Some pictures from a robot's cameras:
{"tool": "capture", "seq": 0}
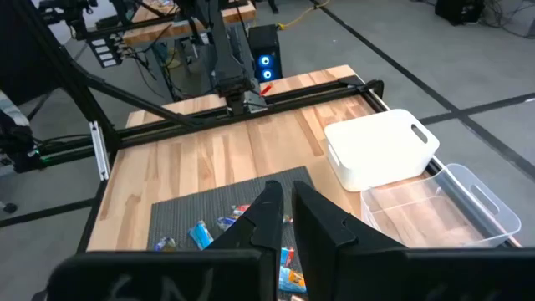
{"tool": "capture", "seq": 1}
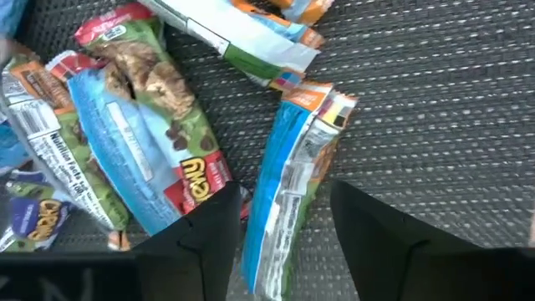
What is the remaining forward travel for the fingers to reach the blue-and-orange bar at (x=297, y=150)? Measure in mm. 10 millimeters
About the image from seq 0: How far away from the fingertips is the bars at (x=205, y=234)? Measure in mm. 444 millimeters
